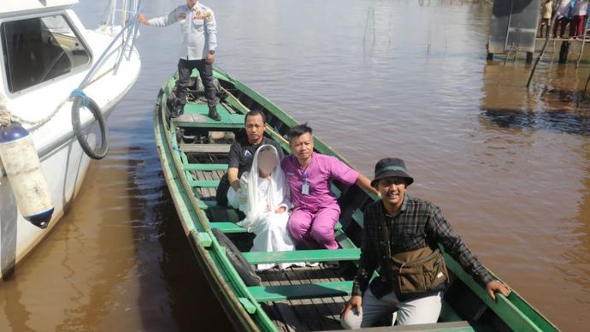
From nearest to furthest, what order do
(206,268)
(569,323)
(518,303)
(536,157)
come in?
(518,303)
(206,268)
(569,323)
(536,157)

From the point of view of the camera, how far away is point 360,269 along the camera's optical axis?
362cm

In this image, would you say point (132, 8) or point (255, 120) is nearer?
point (255, 120)

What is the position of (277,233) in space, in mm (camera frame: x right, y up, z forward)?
(-145, -556, 4613)

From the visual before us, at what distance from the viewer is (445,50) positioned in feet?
68.1

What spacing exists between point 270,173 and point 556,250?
137 inches

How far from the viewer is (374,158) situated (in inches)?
364

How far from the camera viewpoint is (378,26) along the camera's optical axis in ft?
90.7

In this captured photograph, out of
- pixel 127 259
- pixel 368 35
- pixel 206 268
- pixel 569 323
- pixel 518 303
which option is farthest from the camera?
pixel 368 35

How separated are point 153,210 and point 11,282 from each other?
2119 millimetres

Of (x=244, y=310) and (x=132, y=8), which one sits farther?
(x=132, y=8)

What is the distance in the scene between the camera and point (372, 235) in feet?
11.4

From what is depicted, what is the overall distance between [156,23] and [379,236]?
5.52 meters

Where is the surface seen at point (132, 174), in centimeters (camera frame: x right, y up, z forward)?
(-242, -12, 830)

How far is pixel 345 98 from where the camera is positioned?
13320 mm

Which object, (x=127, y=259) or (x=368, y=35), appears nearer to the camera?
(x=127, y=259)

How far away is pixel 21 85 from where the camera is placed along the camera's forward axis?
5391 mm

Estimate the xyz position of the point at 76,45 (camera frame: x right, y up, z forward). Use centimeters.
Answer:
(-269, 148, 685)

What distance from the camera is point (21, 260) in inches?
216

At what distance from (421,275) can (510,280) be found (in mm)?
2633

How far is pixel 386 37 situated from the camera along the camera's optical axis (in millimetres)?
24000

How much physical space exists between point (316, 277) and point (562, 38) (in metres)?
14.0

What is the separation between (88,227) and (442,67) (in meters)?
13.7
